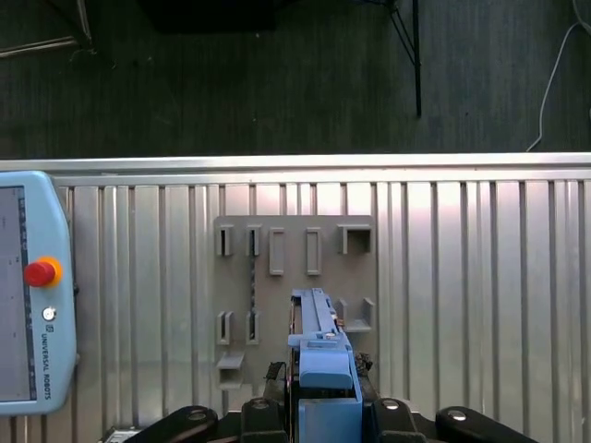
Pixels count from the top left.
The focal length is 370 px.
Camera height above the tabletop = 477 mm
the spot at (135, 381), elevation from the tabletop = 0 mm
